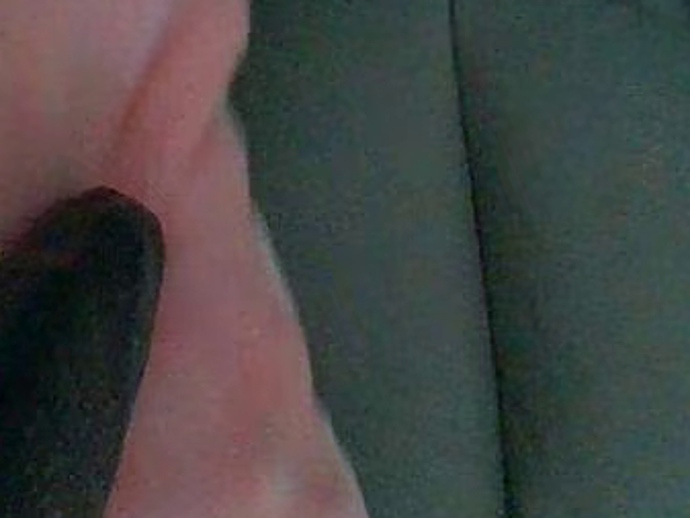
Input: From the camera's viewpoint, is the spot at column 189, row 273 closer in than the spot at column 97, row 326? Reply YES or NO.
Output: NO
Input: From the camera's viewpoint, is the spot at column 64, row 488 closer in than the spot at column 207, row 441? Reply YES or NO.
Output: YES
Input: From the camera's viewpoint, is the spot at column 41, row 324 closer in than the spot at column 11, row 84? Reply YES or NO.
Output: YES
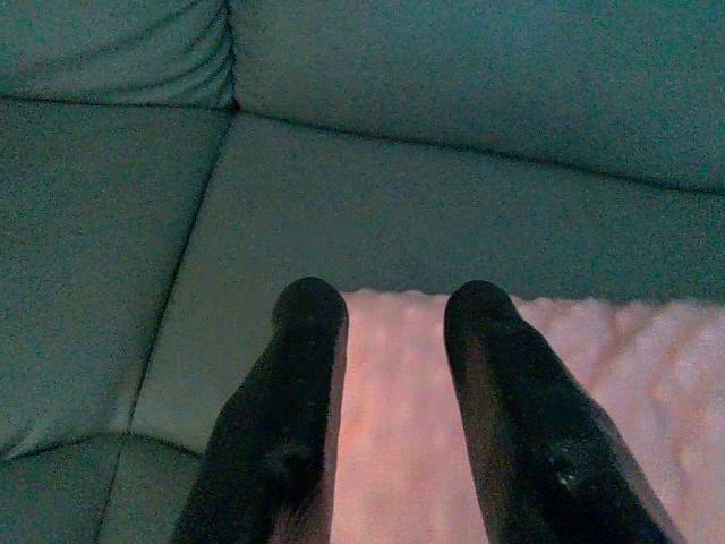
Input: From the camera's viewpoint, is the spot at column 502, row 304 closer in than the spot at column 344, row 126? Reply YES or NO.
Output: YES
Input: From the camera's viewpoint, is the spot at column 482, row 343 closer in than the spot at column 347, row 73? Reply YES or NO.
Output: YES
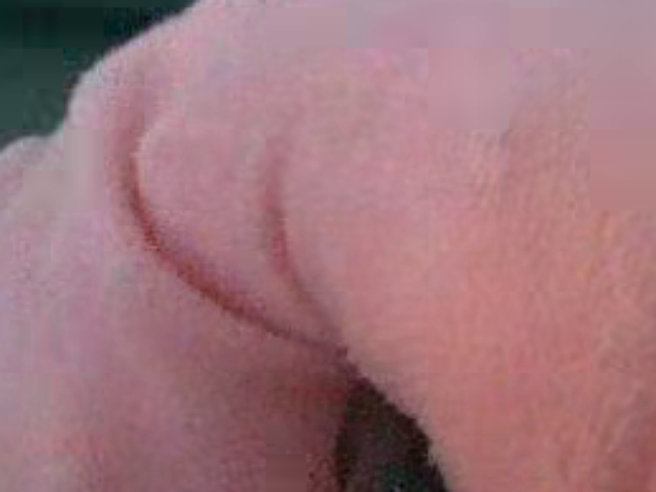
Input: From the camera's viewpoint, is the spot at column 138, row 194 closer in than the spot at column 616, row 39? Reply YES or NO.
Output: NO
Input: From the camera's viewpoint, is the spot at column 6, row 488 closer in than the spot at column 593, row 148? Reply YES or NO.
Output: NO
